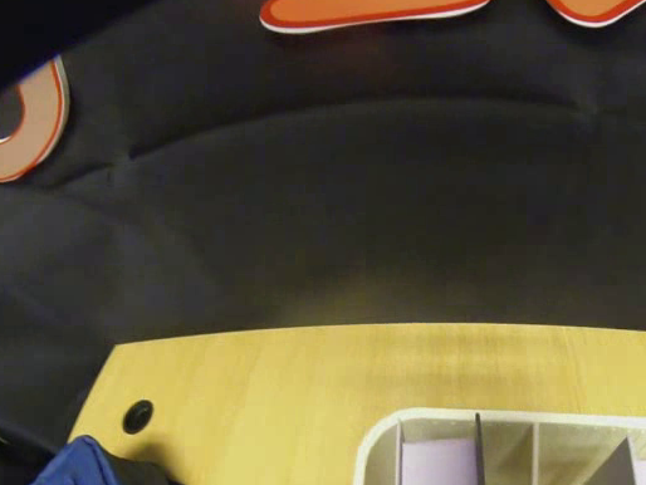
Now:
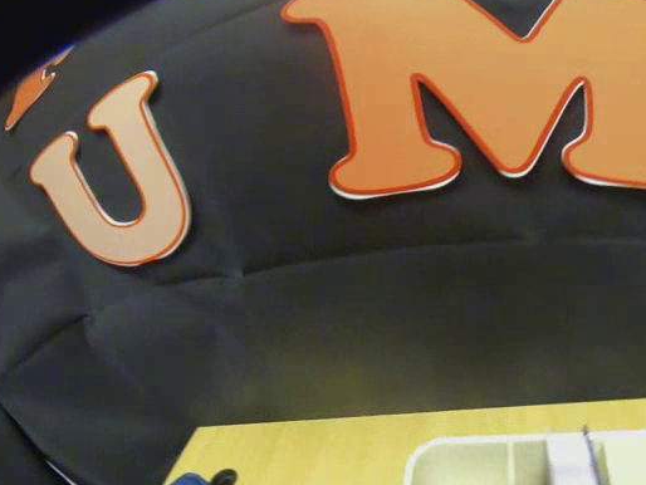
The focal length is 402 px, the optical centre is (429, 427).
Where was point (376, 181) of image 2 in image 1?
[338, 9]
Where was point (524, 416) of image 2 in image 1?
[522, 340]
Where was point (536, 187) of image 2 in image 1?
[611, 47]
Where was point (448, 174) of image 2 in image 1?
[467, 1]
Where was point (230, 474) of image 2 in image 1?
[146, 407]
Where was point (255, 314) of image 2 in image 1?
[158, 207]
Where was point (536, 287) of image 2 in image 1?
[577, 175]
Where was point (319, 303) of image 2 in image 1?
[243, 183]
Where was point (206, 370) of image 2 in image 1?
[107, 285]
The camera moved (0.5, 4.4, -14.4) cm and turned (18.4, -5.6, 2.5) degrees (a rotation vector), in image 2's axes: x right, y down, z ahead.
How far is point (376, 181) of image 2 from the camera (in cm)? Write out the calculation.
Match in image 1: (338, 9)
Lens distortion: too large to triangulate
Depth by eye ~ 30.0 cm
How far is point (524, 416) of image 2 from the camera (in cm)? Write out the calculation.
Match in image 1: (522, 340)
Lens distortion: too large to triangulate
Depth by eye ~ 58.9 cm
